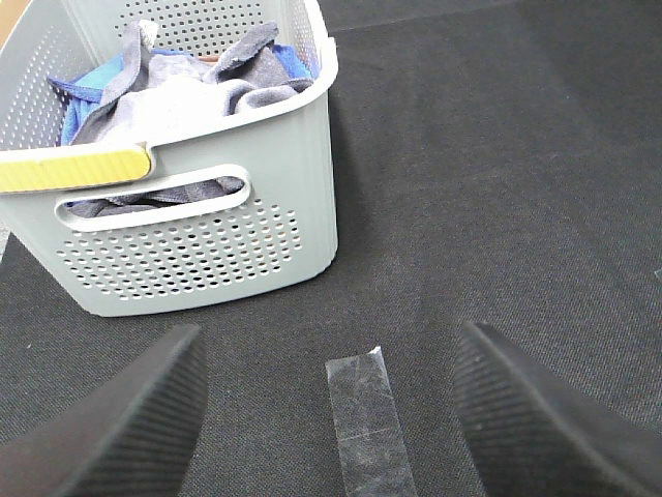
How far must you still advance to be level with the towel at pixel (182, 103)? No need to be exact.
~0.33 metres
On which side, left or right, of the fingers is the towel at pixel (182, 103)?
left
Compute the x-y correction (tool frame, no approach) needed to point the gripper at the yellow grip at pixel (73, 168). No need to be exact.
left by 0.14 metres, then up by 0.00 metres
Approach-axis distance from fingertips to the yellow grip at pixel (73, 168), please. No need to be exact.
~0.18 metres
